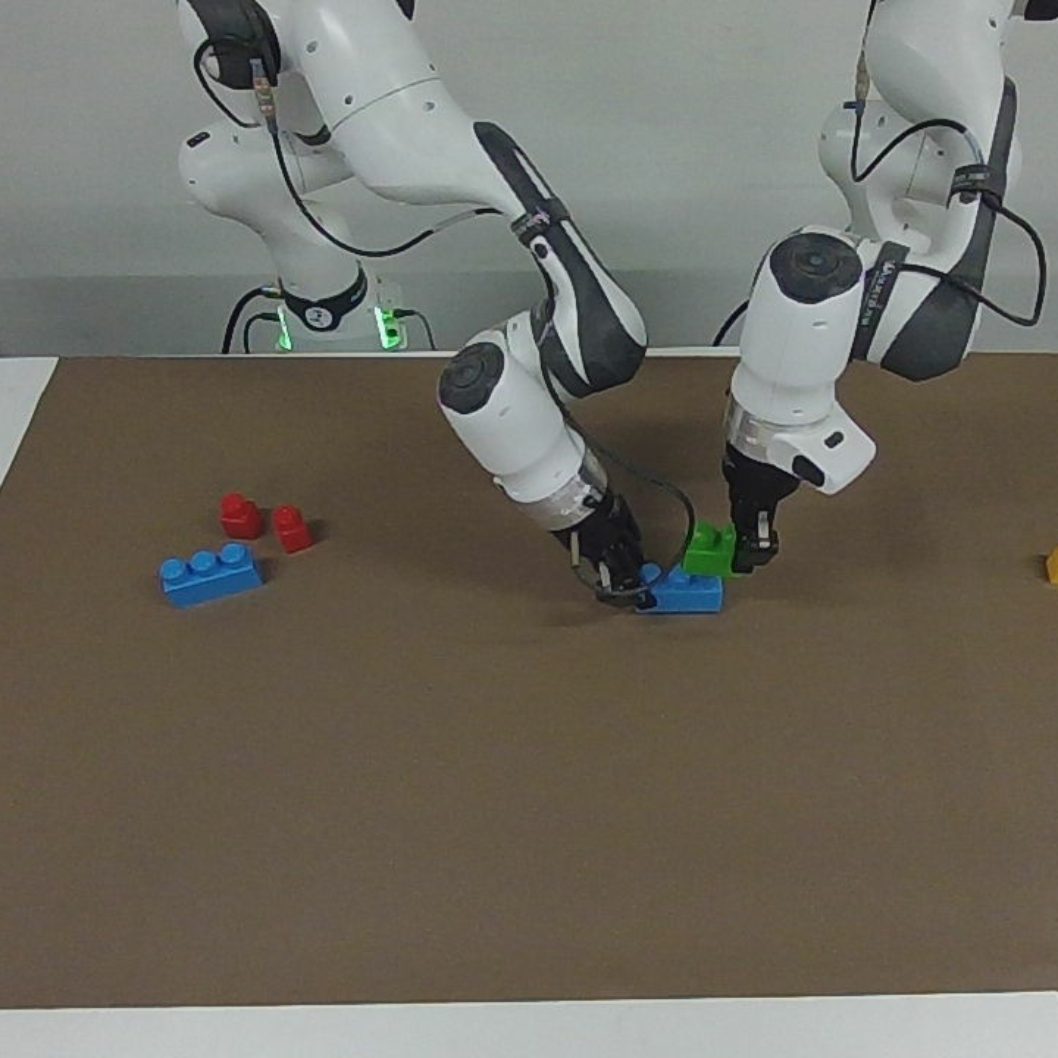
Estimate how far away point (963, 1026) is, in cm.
77.2
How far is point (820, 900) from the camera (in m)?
0.835
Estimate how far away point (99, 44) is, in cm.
148.7
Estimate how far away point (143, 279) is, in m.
1.861
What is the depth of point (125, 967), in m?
0.792
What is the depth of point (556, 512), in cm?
84.4
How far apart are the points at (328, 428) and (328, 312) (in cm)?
21.9
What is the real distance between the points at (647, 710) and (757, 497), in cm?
26.9
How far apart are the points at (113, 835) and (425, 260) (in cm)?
132.0
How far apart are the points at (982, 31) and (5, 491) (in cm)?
114.6
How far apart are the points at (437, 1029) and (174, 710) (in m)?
0.419
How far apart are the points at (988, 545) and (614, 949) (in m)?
0.626
